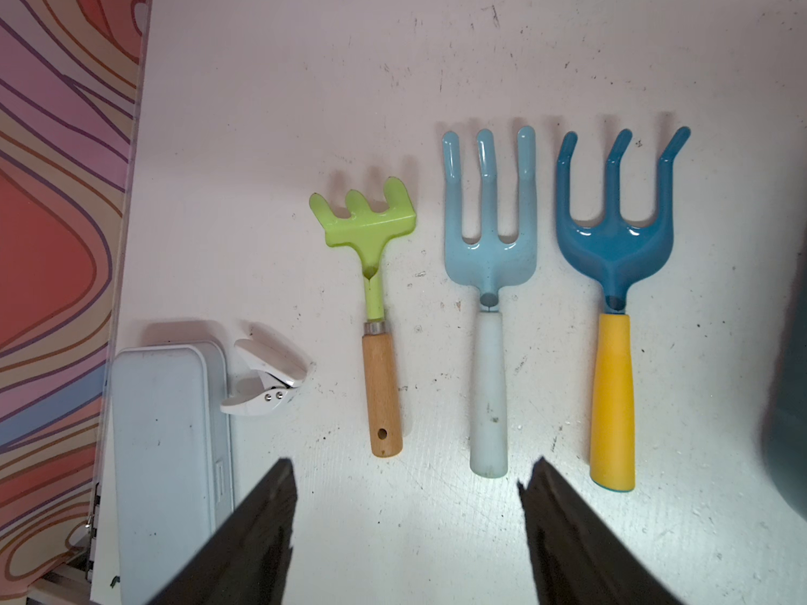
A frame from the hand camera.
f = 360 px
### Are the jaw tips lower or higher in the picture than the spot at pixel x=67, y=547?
higher

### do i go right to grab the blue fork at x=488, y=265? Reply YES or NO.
YES

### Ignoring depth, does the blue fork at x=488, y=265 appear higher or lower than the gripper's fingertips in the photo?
higher

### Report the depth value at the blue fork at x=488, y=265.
25.2 cm

